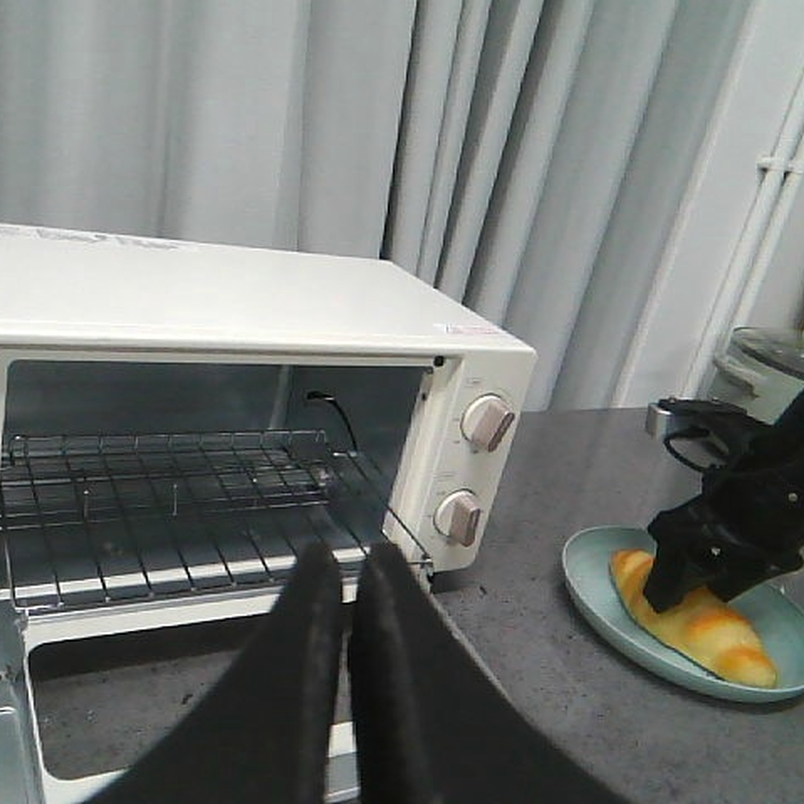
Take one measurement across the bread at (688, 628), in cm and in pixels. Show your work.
True size ~ 5.0 cm
Opposite edges: (676, 649), (710, 593)
Apparent size = sqrt((710 - 676)**2 + (649 - 593)**2) = 66 px
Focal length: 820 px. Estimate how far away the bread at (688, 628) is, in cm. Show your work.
Depth = focal length * true size / apparent size = 820 * 5.0 / 66 = 62.1 cm
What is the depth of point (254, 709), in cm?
7.2
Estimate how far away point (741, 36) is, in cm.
96.8
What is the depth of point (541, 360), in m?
1.03
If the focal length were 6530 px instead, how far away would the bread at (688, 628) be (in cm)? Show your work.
Depth = focal length * true size / apparent size = 6530 * 5.0 / 66 = 494.7 cm
